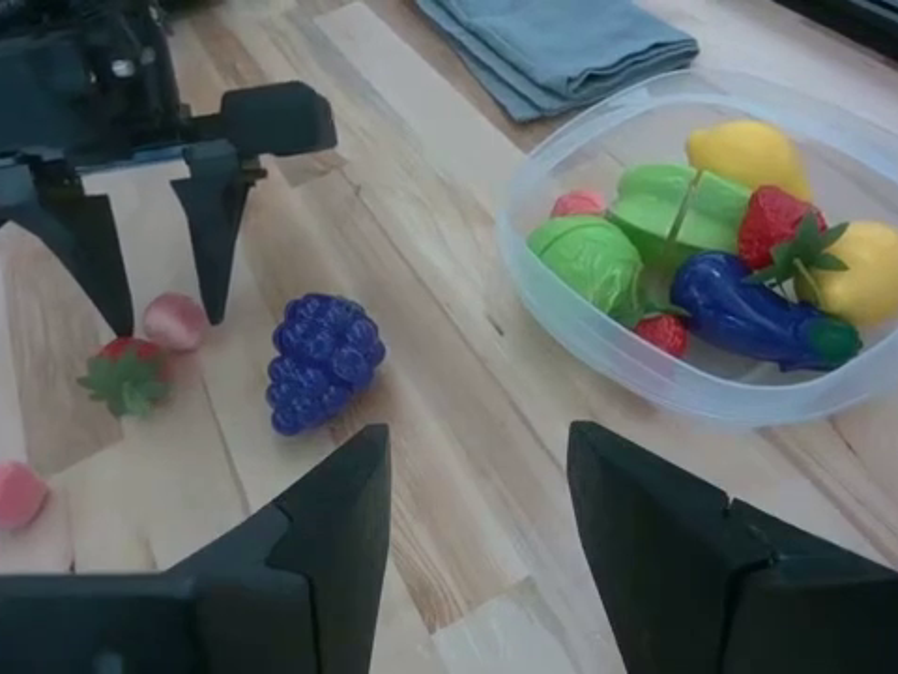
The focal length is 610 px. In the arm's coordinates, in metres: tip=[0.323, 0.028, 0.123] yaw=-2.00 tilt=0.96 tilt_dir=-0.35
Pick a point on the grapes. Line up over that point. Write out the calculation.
Grapes: at (324, 360)
Going straight down, the gripper lands at: (495, 605)
Offset right in the image ≈ -0.064 m
Offset up in the image ≈ 0.089 m
Image right, in the arm's axes = (cos(yaw), sin(yaw)) = (cos(-2.00), sin(-2.00)) = (-0.416, -0.909)
Image up, in the arm's axes = (-sin(yaw), cos(yaw)) = (0.909, -0.416)
Move = offset right * image right + offset up * image up = -0.064 * (-0.416, -0.909) + 0.089 * (0.909, -0.416) = (0.108, 0.021) m
New position = tip + move = (0.323, 0.028) + (0.108, 0.021) = (0.431, 0.049) m
Distance to move = sqrt(0.108^2 + 0.021^2) = 0.110 m
Already lined up (within 0.02 m)? 0.110 >= 0.02, so no
